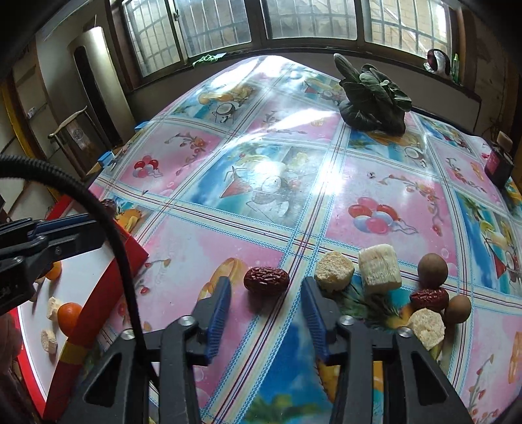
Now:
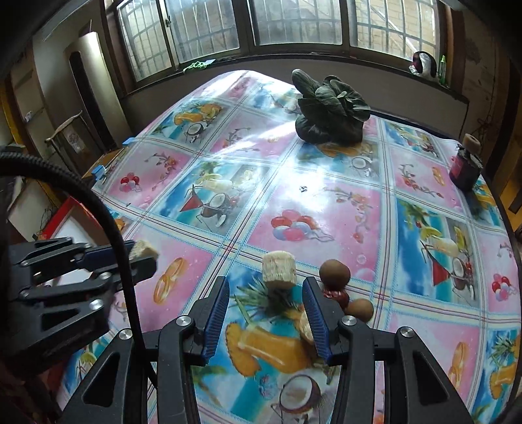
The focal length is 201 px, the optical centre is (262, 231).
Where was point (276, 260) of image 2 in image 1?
[384, 256]
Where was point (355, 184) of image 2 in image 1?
[416, 174]
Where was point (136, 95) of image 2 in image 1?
[143, 90]
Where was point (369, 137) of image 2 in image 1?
[411, 129]
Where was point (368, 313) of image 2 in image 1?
[467, 311]
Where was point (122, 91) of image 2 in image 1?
[128, 86]
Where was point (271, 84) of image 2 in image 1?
[302, 70]
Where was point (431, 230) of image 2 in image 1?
[486, 224]
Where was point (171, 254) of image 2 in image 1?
[216, 254]
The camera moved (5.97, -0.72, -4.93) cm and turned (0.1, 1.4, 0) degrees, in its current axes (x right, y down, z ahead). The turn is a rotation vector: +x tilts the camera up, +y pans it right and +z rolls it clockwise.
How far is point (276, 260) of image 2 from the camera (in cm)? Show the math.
Same point in image 1: (384, 256)
Lens distortion: too large to triangulate
Depth ≈ 15.4 cm
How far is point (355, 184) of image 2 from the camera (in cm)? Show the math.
Same point in image 1: (416, 174)
Lens distortion: too large to triangulate
Depth ≈ 23.2 cm
